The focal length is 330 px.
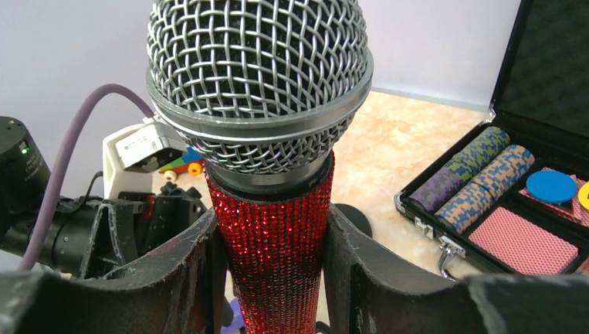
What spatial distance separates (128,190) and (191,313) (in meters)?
0.211

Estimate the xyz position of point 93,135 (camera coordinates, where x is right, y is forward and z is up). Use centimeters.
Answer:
(-44.5, 72.3, 6.9)

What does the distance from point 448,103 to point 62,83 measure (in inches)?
30.23

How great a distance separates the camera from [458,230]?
16.32 inches

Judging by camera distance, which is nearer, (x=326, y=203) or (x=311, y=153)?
(x=311, y=153)

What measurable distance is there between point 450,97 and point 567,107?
0.727 feet

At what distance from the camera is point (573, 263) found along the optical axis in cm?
36.2

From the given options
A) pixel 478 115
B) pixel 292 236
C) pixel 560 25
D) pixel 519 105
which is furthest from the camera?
pixel 478 115

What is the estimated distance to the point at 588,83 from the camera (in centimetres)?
41.7

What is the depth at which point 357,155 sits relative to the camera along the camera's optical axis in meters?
0.614

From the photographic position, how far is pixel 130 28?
710 mm

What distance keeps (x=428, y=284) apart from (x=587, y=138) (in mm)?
512

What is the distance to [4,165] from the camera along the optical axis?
218 millimetres

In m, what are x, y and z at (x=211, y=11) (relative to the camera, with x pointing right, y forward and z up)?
(-0.015, 0.060, 0.028)

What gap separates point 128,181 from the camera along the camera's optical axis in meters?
0.257

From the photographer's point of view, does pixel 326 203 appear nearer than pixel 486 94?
Yes

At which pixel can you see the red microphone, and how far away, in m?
(267, 91), 0.064 m

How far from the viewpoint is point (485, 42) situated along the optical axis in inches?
21.14
